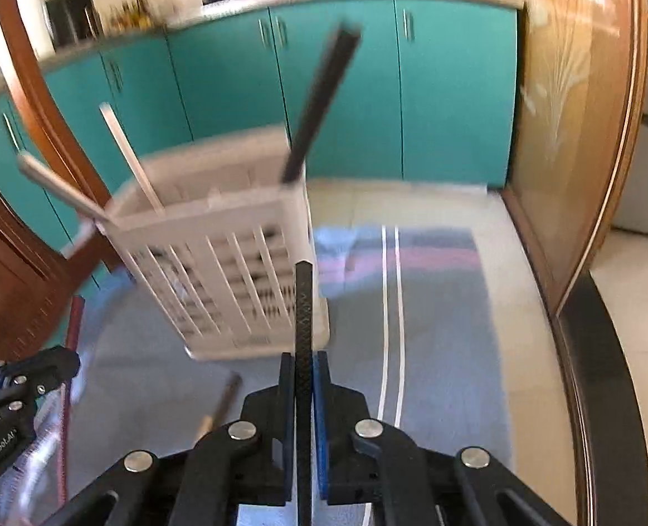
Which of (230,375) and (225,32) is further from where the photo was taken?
(225,32)

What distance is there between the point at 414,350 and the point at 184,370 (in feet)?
0.655

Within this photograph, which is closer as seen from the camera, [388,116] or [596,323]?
[596,323]

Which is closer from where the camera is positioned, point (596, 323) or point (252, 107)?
point (596, 323)

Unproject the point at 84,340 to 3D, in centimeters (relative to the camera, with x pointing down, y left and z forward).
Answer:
(8.3, 26.1, 30.2)

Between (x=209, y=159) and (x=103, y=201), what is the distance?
7.55 inches

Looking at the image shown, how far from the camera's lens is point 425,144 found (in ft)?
3.775

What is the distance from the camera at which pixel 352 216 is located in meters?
1.186

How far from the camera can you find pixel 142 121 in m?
0.951

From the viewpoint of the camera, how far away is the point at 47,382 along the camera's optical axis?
12.7 centimetres

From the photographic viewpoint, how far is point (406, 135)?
3.741ft

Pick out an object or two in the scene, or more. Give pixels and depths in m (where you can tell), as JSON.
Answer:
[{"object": "cloth", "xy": [433, 338], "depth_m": 0.265}, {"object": "glass-panelled wooden door", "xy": [573, 138]}, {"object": "black chopstick", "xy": [303, 305], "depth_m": 0.133}]

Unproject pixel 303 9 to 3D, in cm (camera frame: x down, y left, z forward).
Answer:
(-82.7, 5.5, 88.8)

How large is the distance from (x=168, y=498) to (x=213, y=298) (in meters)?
0.192

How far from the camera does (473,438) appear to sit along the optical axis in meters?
0.197

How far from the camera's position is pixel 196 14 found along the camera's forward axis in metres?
0.916

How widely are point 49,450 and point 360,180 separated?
1.270 metres

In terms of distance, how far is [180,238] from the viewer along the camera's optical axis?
202mm
